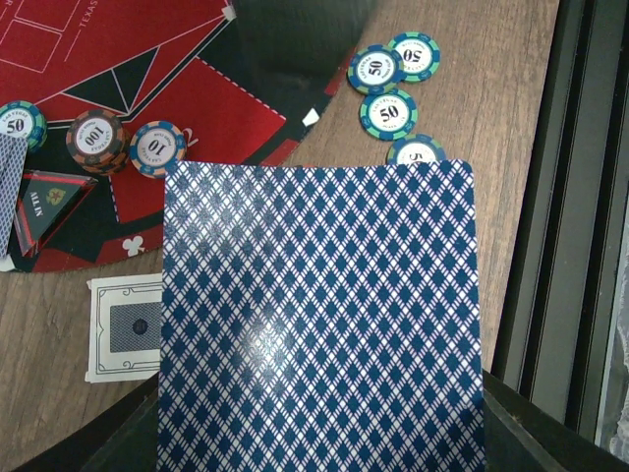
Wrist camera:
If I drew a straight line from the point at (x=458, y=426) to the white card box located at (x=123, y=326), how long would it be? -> ~225 mm.
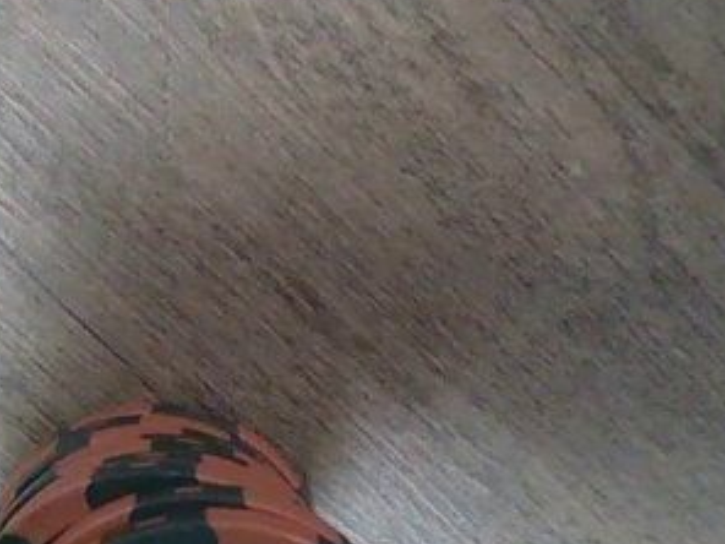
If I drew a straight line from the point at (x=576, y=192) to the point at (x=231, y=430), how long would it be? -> ~49 mm.
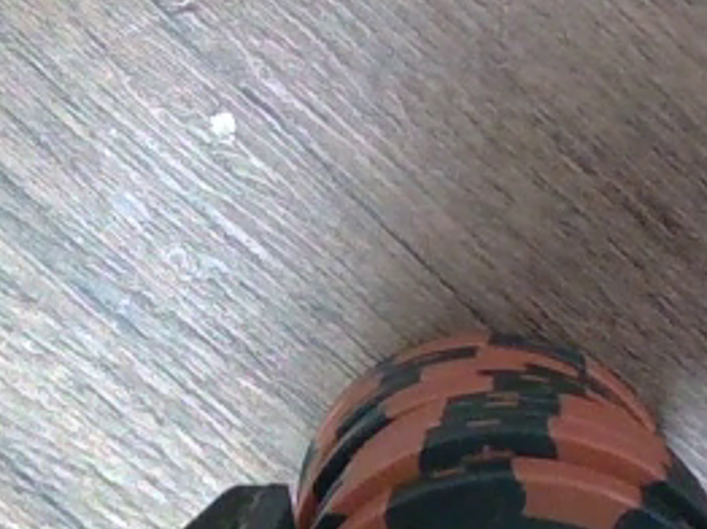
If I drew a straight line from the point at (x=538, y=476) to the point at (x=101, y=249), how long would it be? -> ~59 mm.
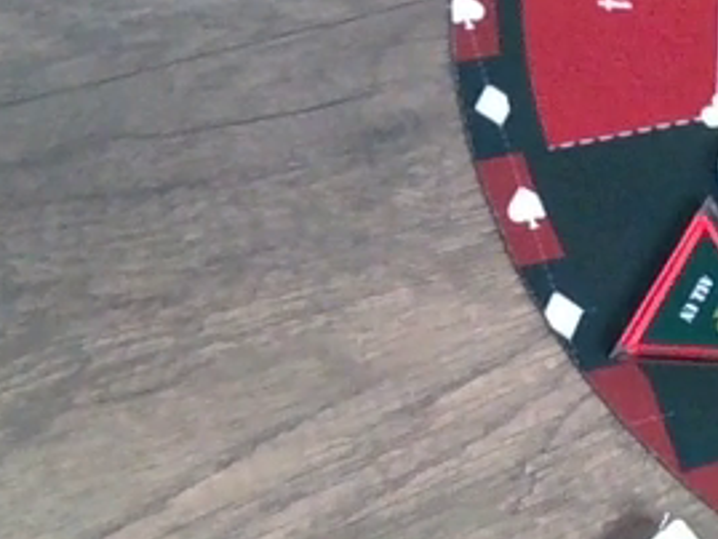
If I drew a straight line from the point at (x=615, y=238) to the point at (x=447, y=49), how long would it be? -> ~97 mm.
